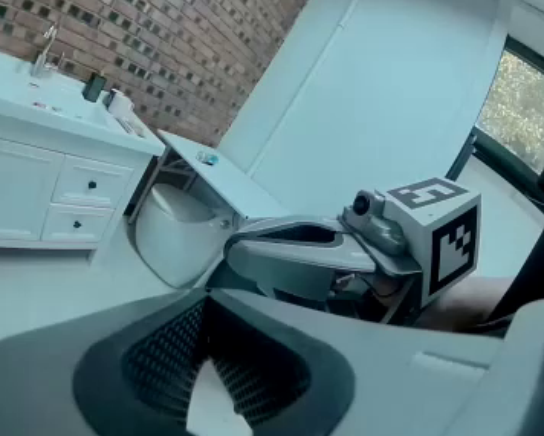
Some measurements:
The camera is separated from the spot at (42, 101) by 0.54 m.
Looking at the spot at (126, 167) and the spot at (92, 254), what sits nearer the lens is the spot at (126, 167).
Checking the spot at (343, 51) against the spot at (98, 66), the farther from the camera turns out to be the spot at (343, 51).
